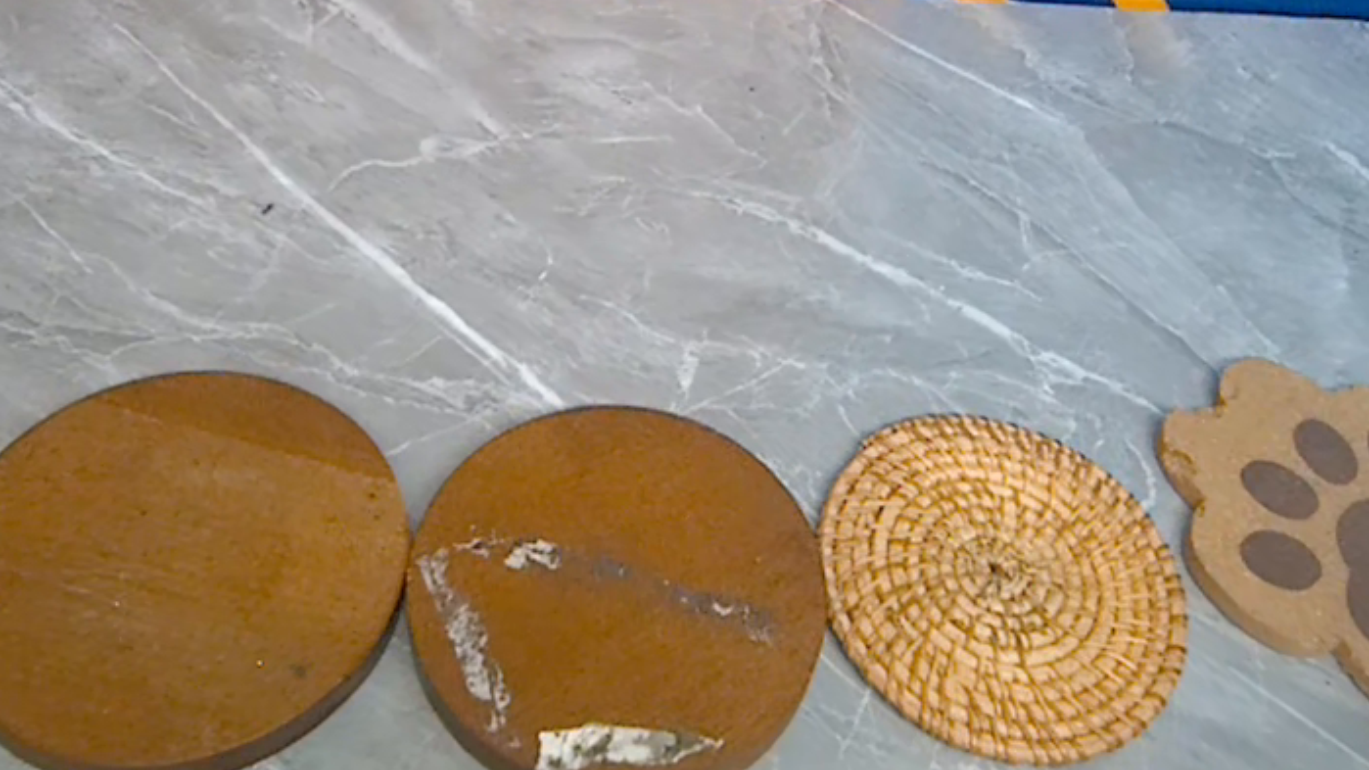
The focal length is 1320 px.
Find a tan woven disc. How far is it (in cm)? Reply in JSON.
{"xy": [1007, 584], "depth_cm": 37.1}
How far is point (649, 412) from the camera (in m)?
0.382
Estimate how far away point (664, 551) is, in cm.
35.2
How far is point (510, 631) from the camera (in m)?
0.328
